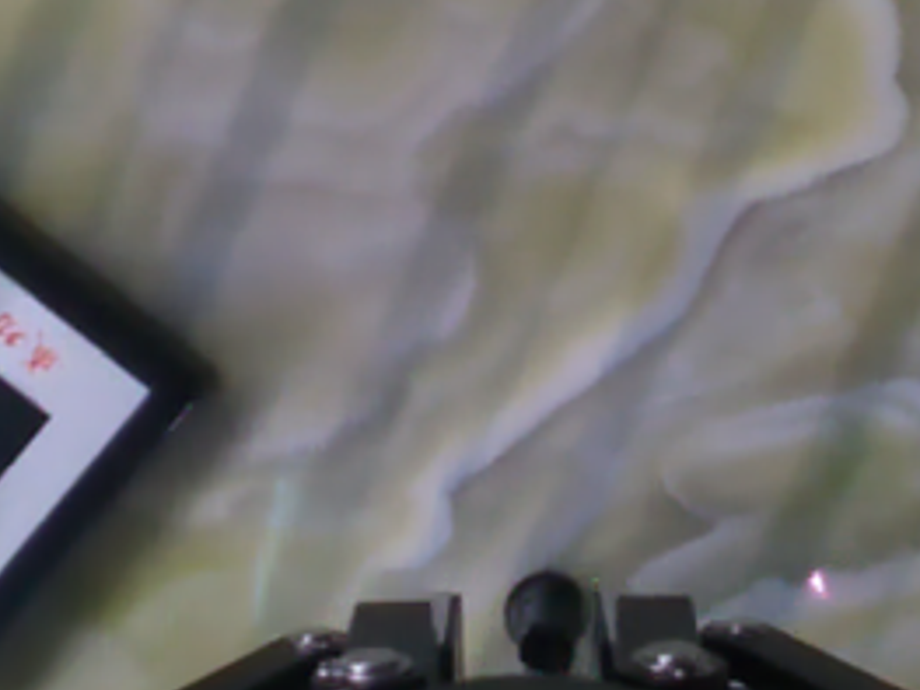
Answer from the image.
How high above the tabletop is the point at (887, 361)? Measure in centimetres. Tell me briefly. It's 0.0 cm up.
